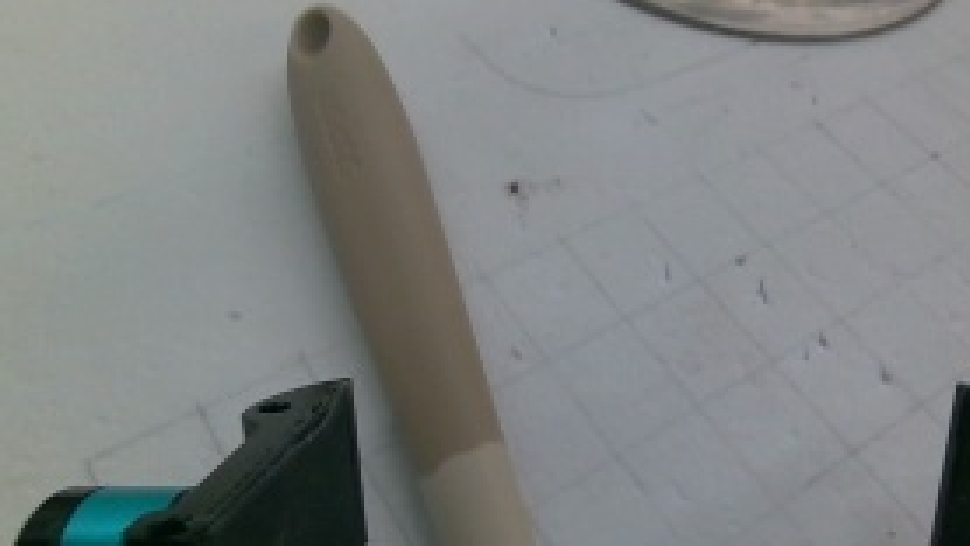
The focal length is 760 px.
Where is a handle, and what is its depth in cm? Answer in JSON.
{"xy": [435, 404], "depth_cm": 13.3}
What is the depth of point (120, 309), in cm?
14.6
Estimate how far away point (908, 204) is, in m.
0.182
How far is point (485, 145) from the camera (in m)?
0.178
